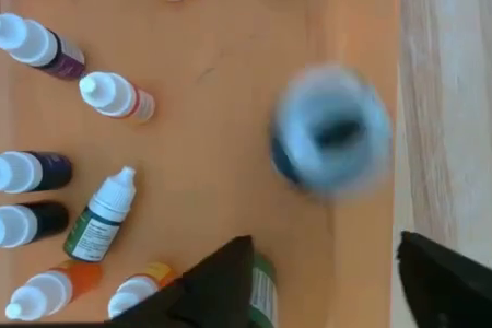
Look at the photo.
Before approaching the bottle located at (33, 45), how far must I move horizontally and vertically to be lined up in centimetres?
11.4 centimetres left; 5.9 centimetres up
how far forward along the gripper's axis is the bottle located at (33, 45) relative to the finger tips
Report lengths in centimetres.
5.4 centimetres
